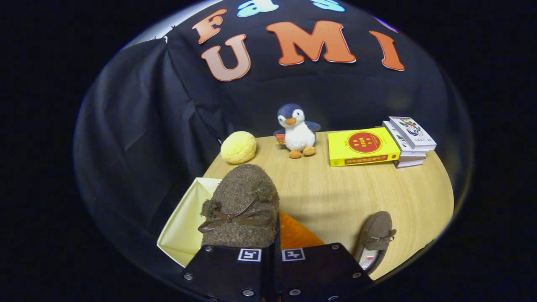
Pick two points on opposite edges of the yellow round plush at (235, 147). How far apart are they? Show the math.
True size ≈ 15.4 cm
Opposite edges: (220, 147), (256, 147)
Size in pixels = 256 - 220 = 36 px
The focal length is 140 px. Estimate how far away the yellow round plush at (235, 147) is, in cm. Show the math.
Distance = focal length · true size / size in pixels = 140 · 15.4 / 36 = 59.9 cm
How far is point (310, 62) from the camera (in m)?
0.48
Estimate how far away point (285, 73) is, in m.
0.56
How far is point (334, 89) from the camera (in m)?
0.54
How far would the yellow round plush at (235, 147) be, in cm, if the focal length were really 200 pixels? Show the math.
Distance = focal length · true size / size in pixels = 200 · 15.4 / 36 = 85.6 cm
